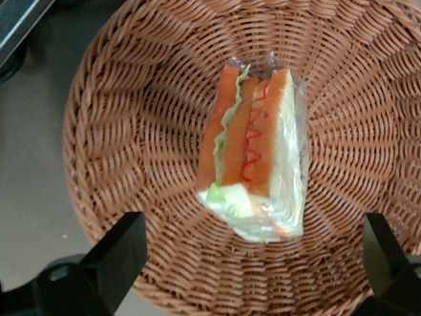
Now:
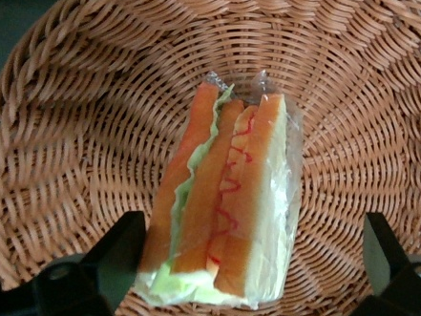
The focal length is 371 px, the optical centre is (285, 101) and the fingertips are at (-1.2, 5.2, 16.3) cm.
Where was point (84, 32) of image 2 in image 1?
[135, 34]
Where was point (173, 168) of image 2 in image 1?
[210, 126]
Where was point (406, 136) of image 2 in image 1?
[393, 97]
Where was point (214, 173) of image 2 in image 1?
[241, 127]
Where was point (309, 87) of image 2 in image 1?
[310, 62]
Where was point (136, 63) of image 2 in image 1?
[172, 55]
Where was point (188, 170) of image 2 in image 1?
[222, 126]
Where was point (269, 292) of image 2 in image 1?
[290, 214]
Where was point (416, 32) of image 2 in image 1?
[388, 11]
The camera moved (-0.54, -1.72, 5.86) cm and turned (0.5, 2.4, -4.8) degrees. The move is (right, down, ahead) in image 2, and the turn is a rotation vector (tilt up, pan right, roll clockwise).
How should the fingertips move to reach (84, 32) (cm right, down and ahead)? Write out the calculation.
In image 1: (135, 34)
Lens distortion: small
Without the rotation = (135, 34) rotated by (-0.5, -2.4, 4.8) degrees = (123, 23)
Disparity in x = 123 − 84 = 39 px
Pixels from centre = 123 − 285 = -162 px
Depth = (focal length × move right − pixels from centre × move ahead) / disparity = (371 × (-0.54) − (-162) × 5.86) / 39 = (-200.34 − (-949.32)) / 39 = 748.98 / 39 = 19.2 cm
Right of the camera = (x − centre x) × depth / focal length = (84 − 285) × 19.2 / 371 = -10.4 cm
Down from the camera = (y − centre y) × depth / focal length = (32 − 101) × 19.2 / 371 = -3.6 cm
Offset = (right, down, depth) − fingertips = (-10.4, -3.6, 19.2) − (-1.2, 5.2, 16.3) = (-9.2, -8.8, 2.9) cm
Between the fingers? no
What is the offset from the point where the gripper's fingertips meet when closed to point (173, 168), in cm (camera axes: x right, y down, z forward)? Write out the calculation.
In image 1: (210, 126)
Lens distortion: small
Without the rotation = (210, 126) rotated by (-0.5, -2.4, 4.8) degrees = (192, 122)
Disparity in y = 122 − 168 = -46 px
Pixels from centre = 122 − 101 = 21 px
Depth = (focal length × move down − pixels from centre × move ahead) / disparity = (371 × (-1.72) − 21 × 5.86) / (-46) = (-638.12 − 123.06) / (-46) = -761.18 / (-46) = 16.5 cm
Right of the camera = (x − centre x) × depth / focal length = (173 − 285) × 16.5 / 371 = -5.0 cm
Down from the camera = (y − centre y) × depth / focal length = (168 − 101) × 16.5 / 371 = 3.0 cm
Offset = (right, down, depth) − fingertips = (-5.0, 3.0, 16.5) − (-1.2, 5.2, 16.3) = (-3.8, -2.2, 0.2) cm
Between the fingers? no
